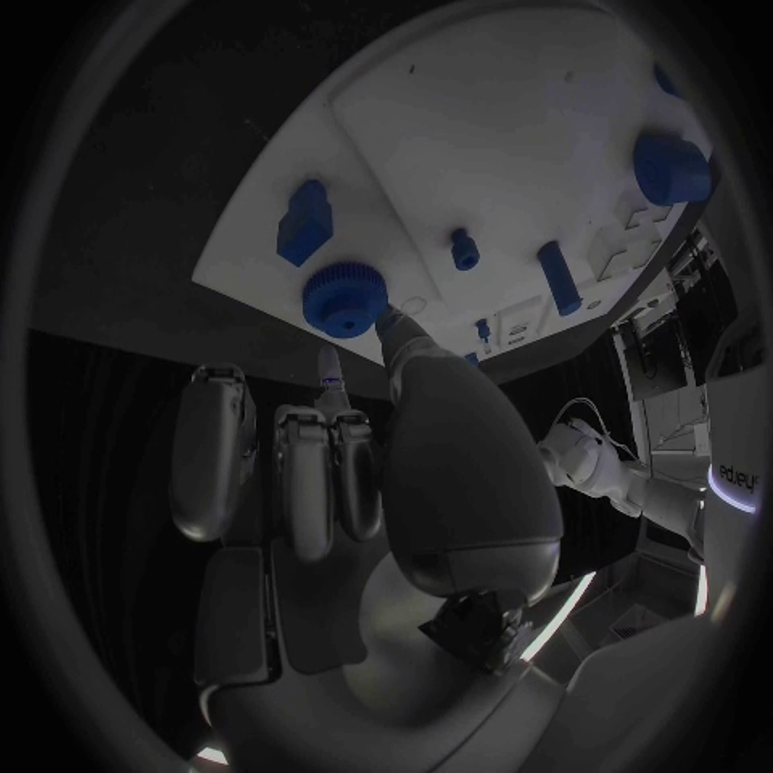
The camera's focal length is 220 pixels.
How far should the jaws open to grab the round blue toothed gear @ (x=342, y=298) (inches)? Approx. 2.2 in.
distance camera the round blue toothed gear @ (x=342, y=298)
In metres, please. Approx. 0.129 m.
